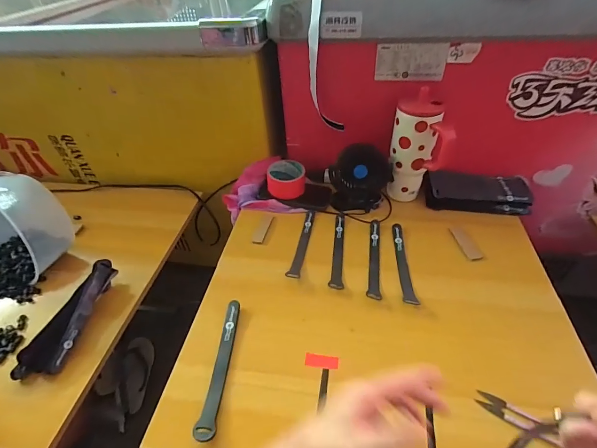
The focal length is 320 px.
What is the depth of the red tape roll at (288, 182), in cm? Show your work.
Endpoints: (285, 159), (285, 200)
Actual span ≈ 9.1 cm
Span in pixels = 200 - 159 = 41 px
Depth = focal length × actual span / span in pixels = 320 × 9.1 / 41 = 71.0 cm
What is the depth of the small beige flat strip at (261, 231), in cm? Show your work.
Endpoints: (268, 215), (256, 244)
Actual span ≈ 6.5 cm
Span in pixels = √((268 - 256)² + (244 - 215)²) = 31 px
Depth = focal length × actual span / span in pixels = 320 × 6.5 / 31 = 67.1 cm
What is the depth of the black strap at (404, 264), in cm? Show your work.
Endpoints: (393, 224), (412, 305)
Actual span ≈ 15.3 cm
Span in pixels = √((412 - 393)² + (305 - 224)²) = 83 px
Depth = focal length × actual span / span in pixels = 320 × 15.3 / 83 = 59.0 cm
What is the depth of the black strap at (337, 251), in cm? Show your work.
Endpoints: (337, 214), (336, 289)
Actual span ≈ 14.6 cm
Span in pixels = √((337 - 336)² + (289 - 214)²) = 75 px
Depth = focal length × actual span / span in pixels = 320 × 14.6 / 75 = 62.3 cm
